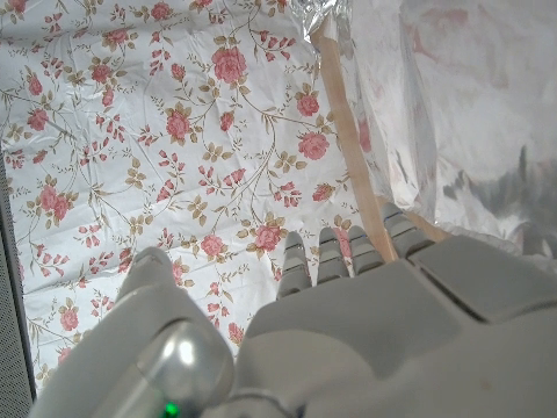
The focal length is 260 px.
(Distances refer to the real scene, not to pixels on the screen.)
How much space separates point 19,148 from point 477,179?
99.4 centimetres

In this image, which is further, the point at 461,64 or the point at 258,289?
the point at 258,289

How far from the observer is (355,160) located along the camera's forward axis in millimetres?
450

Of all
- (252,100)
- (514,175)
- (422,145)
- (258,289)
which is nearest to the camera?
(514,175)

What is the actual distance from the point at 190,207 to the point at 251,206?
149mm

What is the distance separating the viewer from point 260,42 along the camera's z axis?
2.019 feet

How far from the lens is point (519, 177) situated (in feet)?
0.355

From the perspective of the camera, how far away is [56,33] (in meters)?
0.731

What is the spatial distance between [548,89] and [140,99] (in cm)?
73.6

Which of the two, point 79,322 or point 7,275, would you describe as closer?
point 79,322

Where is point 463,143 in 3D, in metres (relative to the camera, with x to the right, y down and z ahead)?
(0.100, -0.032, 0.137)

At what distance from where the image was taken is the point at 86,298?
629mm

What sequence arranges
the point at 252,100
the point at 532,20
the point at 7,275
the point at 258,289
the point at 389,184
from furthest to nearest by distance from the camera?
the point at 7,275 > the point at 252,100 > the point at 258,289 > the point at 389,184 > the point at 532,20

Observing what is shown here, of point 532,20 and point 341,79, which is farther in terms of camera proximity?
point 341,79

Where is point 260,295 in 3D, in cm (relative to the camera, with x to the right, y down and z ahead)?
(-3.8, 17.3, 55.7)

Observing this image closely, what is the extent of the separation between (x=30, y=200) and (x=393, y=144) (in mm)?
873

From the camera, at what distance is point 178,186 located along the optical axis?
2.065 ft

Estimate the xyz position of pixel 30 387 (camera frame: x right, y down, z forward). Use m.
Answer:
(-1.109, 0.737, 1.189)

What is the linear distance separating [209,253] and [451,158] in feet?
1.708

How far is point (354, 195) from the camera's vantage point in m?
0.540

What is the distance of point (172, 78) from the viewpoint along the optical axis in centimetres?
64.6

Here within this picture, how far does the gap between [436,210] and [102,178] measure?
728mm

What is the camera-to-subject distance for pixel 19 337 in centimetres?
120.4
